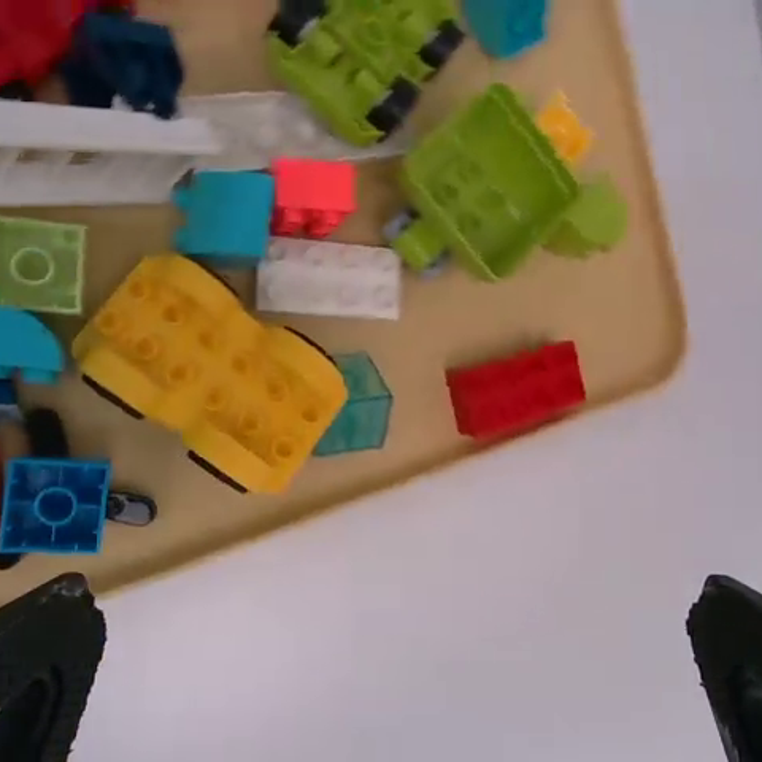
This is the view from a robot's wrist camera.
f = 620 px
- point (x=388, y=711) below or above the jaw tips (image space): below
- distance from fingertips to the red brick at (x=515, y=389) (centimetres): 20.7
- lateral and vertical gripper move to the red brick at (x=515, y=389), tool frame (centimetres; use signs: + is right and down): 5.8, 5.7
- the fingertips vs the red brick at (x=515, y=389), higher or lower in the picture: lower
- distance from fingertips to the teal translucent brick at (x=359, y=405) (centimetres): 16.8
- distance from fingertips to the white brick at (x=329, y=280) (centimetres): 19.3
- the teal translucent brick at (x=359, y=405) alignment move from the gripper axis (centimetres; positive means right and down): -1.3, 4.9
